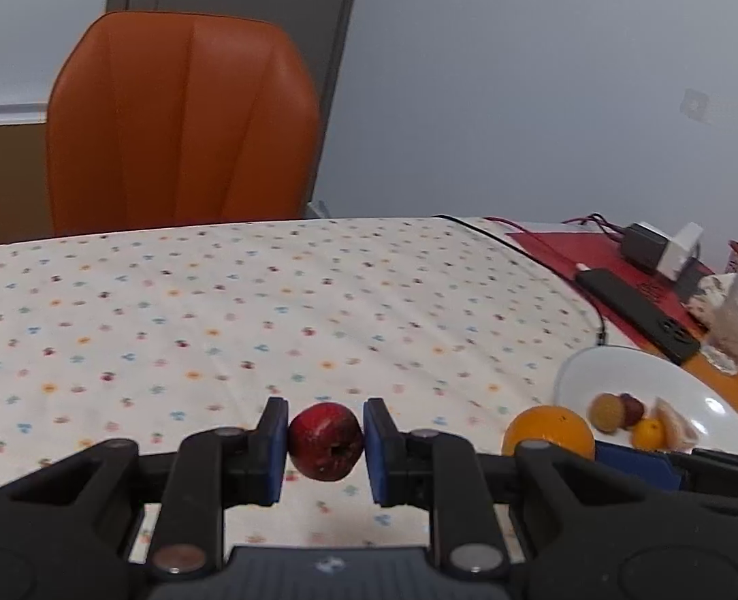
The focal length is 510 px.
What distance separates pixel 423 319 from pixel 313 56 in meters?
1.67

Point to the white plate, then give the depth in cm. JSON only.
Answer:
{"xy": [668, 372], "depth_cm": 36.5}

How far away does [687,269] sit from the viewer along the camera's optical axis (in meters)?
0.70

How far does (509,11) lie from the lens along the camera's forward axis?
1.11 m

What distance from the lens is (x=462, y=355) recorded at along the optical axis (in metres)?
0.38

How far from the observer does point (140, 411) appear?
26.1 cm

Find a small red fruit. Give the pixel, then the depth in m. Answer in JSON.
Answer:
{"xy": [325, 440], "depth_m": 0.132}

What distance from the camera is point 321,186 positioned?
6.709 ft

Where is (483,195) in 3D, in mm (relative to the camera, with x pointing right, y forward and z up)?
(306, 1298, 275)

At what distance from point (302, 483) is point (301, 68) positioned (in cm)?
79.2

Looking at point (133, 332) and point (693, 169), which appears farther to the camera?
point (693, 169)

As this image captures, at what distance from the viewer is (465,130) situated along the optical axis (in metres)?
1.32

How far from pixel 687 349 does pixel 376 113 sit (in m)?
1.42

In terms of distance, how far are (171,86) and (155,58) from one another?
0.201ft

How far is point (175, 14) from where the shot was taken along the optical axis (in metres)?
0.80

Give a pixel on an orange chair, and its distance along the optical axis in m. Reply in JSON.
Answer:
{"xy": [182, 125], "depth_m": 0.847}

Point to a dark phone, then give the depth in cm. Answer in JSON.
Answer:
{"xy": [638, 306], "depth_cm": 52.6}

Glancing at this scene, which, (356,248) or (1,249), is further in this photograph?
(356,248)

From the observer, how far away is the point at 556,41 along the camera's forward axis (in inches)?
39.88

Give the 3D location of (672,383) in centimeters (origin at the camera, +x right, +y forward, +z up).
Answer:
(25.3, 36.2, -7.0)

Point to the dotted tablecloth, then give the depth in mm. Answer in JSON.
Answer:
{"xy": [130, 326], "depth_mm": 317}

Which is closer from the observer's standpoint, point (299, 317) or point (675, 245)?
point (299, 317)
